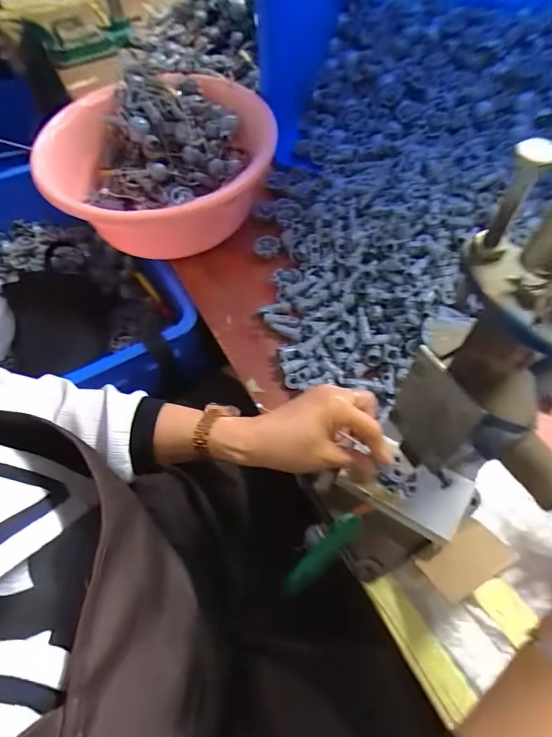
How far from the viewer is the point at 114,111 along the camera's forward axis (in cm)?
70.5

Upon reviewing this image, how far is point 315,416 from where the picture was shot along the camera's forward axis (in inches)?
13.73

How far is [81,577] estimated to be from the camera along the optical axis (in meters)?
0.257

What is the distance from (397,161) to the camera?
0.637 m

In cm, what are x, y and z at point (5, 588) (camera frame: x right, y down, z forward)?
(-14.4, 11.7, 22.7)

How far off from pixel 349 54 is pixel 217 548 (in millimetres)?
917

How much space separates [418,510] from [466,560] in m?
0.056

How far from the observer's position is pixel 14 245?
90.2 cm

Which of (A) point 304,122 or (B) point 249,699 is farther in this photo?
(A) point 304,122

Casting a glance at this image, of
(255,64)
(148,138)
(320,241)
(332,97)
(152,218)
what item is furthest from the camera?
(255,64)

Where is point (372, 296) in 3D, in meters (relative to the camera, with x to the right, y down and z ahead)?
(0.119, -0.089, 0.526)

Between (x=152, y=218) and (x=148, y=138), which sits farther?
(x=148, y=138)

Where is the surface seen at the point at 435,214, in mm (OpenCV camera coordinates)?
(198, -190, 529)

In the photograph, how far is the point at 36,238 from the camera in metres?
0.907

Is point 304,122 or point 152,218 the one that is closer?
point 152,218

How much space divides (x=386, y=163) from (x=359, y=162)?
0.044 m

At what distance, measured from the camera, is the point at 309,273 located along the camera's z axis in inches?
22.84

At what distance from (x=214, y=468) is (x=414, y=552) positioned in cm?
24.2

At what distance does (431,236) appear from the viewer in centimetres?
52.7

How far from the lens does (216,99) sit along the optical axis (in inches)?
28.14

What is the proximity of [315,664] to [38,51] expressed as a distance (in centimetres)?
159.2

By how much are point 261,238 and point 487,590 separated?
50.3 cm

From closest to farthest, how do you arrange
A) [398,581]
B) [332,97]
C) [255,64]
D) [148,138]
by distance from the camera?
[398,581] → [148,138] → [332,97] → [255,64]
